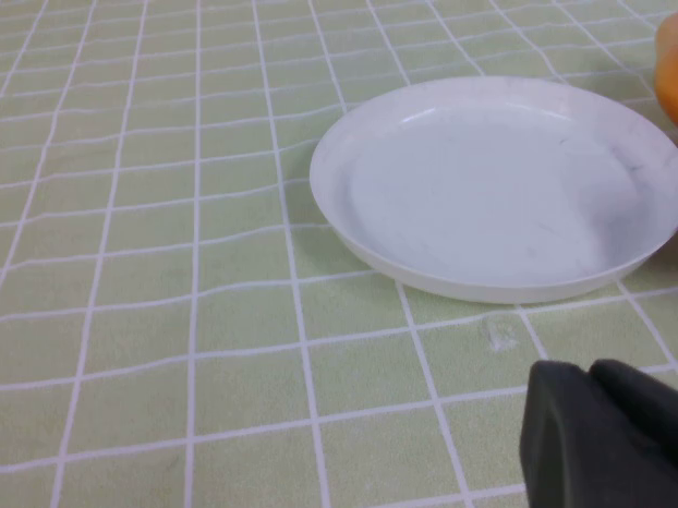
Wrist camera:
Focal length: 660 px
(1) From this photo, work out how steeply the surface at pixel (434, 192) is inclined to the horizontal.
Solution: 1°
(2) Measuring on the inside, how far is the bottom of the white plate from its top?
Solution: 2 cm
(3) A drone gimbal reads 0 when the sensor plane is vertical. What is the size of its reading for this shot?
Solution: 40°
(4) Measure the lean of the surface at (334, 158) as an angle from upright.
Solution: 52°
